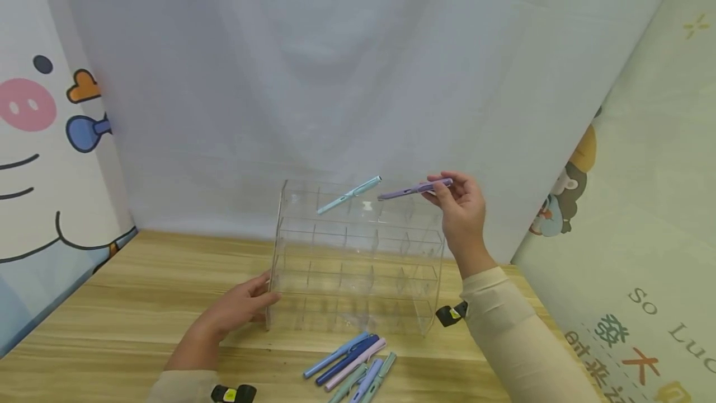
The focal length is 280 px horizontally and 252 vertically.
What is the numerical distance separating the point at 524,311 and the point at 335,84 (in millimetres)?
536

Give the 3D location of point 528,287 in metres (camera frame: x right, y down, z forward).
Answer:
(0.407, 0.231, 0.703)

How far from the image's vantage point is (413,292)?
0.66 meters

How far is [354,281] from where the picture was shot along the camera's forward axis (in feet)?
2.16

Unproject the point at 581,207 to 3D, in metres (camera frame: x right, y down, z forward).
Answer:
(0.502, 0.013, 0.656)

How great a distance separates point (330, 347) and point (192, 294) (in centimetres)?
31.6

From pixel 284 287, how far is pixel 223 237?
0.21 metres

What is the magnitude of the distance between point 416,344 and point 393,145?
0.46m

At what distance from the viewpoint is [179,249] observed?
685 mm

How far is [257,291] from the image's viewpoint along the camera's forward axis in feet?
1.67

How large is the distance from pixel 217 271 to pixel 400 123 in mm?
552

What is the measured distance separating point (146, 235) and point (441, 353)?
2.405ft

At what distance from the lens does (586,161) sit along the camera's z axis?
25.11 inches

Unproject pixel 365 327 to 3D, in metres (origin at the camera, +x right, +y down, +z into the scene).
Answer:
(0.005, 0.272, 0.563)

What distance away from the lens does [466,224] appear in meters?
0.41

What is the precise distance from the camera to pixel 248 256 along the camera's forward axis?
685 millimetres

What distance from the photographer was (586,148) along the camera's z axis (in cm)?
63.4

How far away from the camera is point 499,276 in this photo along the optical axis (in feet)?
1.29
